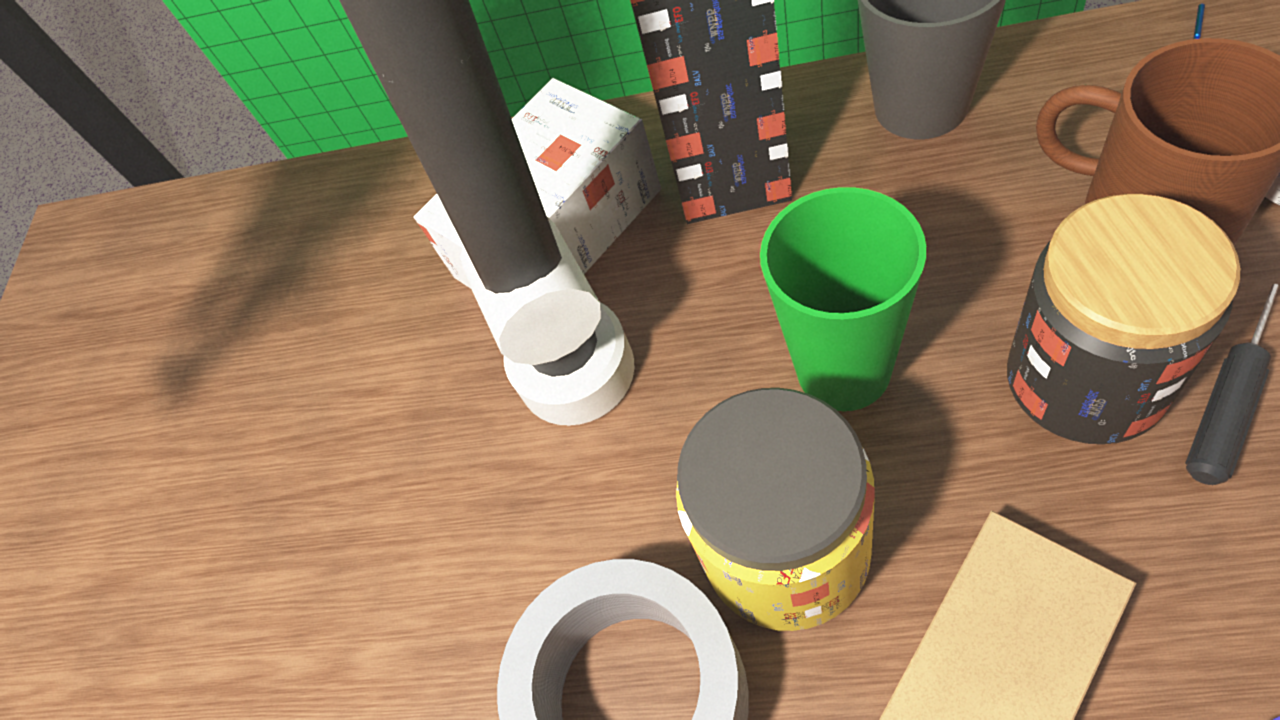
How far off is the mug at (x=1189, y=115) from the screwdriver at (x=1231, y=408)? around 17.0 centimeters
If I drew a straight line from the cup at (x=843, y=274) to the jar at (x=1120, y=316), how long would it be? around 13.7 centimeters
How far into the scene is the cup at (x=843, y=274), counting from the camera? around 46.3 centimeters
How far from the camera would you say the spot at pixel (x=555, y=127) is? around 54.2 centimeters
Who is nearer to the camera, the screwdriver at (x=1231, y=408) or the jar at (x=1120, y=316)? the jar
